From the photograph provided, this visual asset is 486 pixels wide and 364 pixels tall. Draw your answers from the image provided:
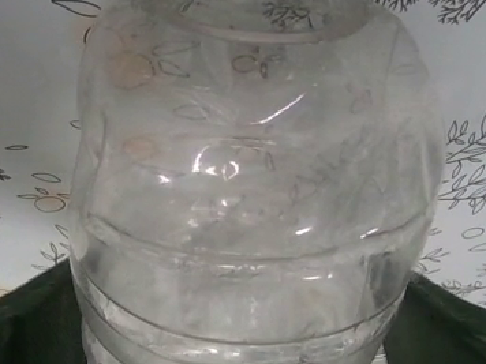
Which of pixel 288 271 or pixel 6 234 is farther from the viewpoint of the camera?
pixel 6 234

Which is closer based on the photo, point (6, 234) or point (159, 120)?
point (159, 120)

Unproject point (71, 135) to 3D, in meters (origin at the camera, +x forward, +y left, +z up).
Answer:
(0.125, 0.040, 0.011)

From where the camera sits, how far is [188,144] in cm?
9.4

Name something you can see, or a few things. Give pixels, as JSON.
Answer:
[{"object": "unlabelled clear bottle", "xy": [247, 210]}]

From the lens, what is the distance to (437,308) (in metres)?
0.099

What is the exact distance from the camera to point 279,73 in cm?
9.4

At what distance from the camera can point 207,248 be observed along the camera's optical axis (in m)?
0.095

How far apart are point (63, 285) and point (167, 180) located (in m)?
0.042

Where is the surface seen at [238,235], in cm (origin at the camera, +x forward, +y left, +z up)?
(9.5, 0.1, -0.9)

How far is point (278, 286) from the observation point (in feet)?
0.321

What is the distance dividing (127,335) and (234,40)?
60mm

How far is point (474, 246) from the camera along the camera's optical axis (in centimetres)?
17.4

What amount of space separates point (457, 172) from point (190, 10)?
0.088 metres

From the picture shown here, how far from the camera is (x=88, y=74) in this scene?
10.8cm

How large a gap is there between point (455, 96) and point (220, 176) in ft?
0.209

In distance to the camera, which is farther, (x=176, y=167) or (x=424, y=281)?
(x=424, y=281)

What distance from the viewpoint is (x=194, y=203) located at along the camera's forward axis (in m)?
0.094
